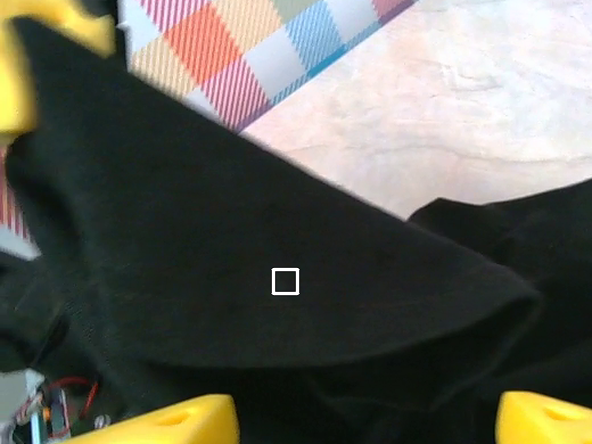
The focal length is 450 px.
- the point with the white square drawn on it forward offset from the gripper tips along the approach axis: 26 millimeters
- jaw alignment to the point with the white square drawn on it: left 19 millimeters; up 17 millimeters
